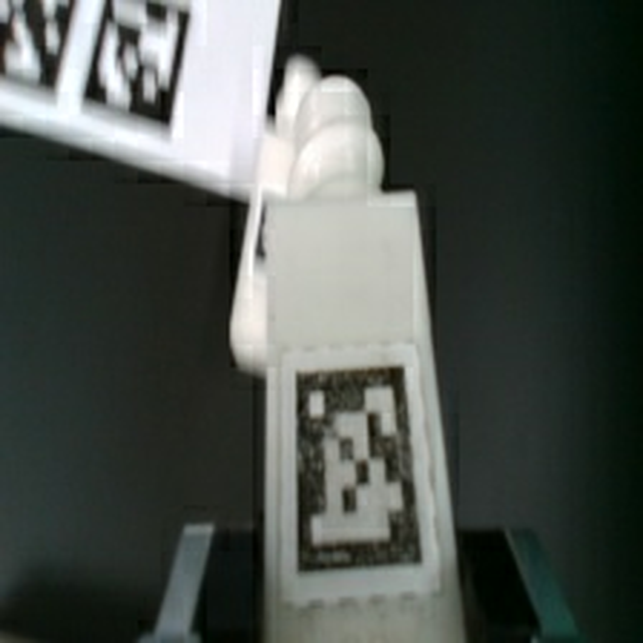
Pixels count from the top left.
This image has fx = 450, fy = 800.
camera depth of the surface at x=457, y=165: 25.0 cm
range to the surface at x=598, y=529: 22.3 cm
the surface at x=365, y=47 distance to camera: 25.8 cm
